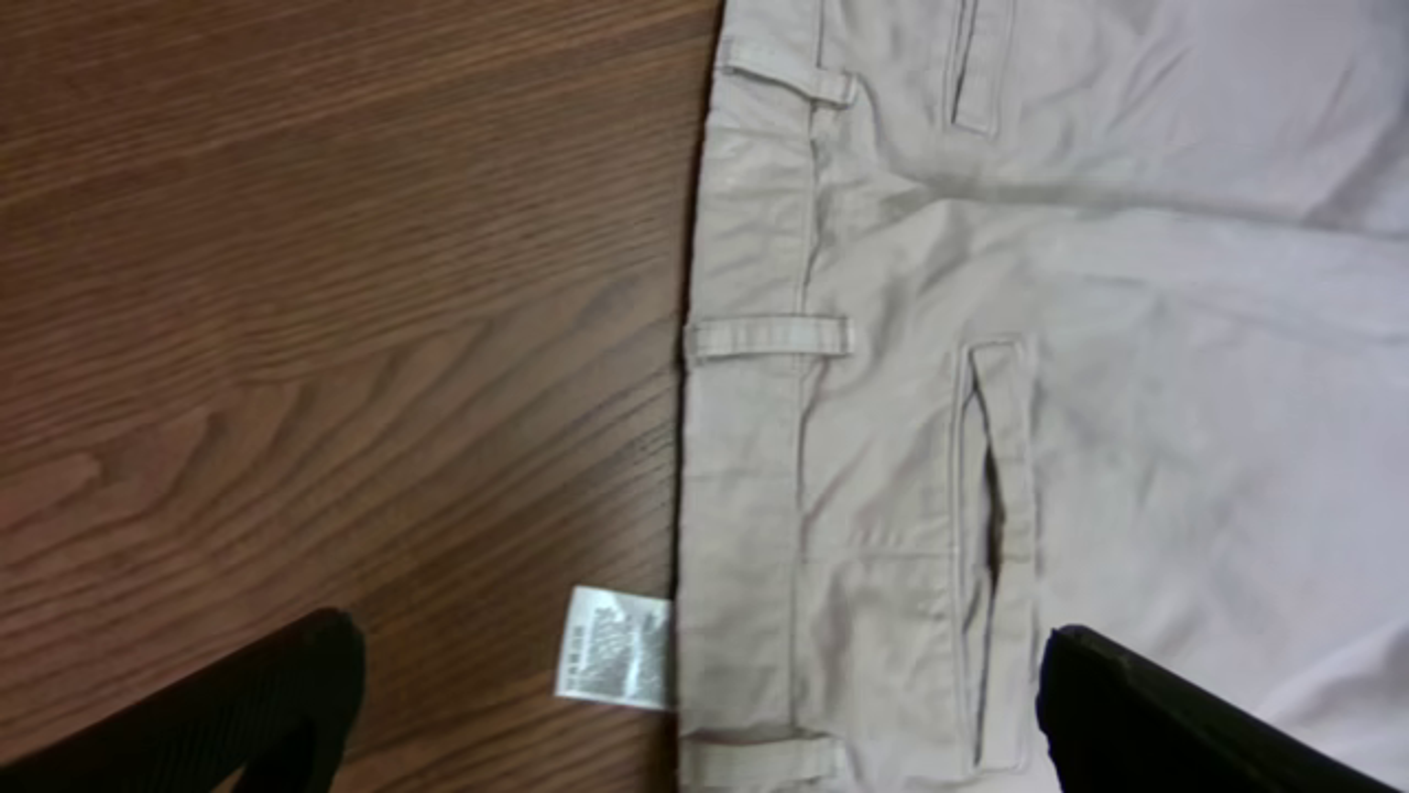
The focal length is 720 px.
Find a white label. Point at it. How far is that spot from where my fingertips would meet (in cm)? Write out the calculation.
Where the fingertips would meet: at (700, 651), depth ≈ 9.5 cm
White label: at (613, 661), depth ≈ 24.1 cm
Ahead = object depth - fingertip depth = 24.1 - 9.5 = 14.6 cm
Right of the fingertips ≈ -3.1 cm
Down from the fingertips ≈ 5.5 cm
Straight-line distance = sqrt(ahead^2 + right^2 + down^2) = sqrt(14.6^2 + (-3.1)^2 + 5.5^2) = 15.9 cm
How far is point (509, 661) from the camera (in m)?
0.24
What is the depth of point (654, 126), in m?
0.27
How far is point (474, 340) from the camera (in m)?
0.25
